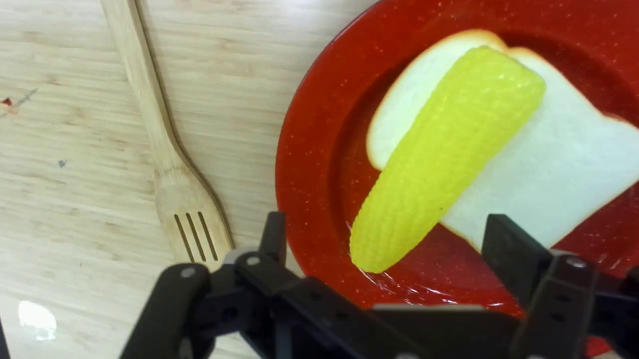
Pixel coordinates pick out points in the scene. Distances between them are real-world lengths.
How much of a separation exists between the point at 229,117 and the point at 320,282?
193 millimetres

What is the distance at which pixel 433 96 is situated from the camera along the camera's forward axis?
18.1cm

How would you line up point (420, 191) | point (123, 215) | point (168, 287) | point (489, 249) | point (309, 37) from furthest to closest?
point (123, 215) → point (309, 37) → point (420, 191) → point (489, 249) → point (168, 287)

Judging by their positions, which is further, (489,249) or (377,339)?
(489,249)

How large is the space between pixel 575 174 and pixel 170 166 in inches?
10.39

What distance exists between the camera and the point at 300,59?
0.237m

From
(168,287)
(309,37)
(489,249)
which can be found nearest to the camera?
(168,287)

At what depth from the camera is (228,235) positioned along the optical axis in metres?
0.297

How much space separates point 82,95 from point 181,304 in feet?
0.872

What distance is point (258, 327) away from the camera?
116mm

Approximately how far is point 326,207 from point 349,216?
0.072 feet

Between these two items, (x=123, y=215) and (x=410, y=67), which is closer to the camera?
(x=410, y=67)

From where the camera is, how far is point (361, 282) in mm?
270

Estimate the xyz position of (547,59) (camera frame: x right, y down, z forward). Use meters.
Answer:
(0.120, -0.064, 0.193)

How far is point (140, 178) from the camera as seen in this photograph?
304 mm

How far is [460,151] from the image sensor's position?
0.178m

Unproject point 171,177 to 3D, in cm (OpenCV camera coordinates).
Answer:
(-11.4, -0.3, 28.4)

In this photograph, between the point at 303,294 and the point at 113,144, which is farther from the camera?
the point at 113,144

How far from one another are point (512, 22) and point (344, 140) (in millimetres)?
111

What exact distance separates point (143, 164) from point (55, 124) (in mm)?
84

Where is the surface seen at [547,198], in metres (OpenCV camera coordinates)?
(0.126, 0.010, 0.202)

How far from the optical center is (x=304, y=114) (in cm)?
22.9

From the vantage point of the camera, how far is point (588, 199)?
0.648 ft
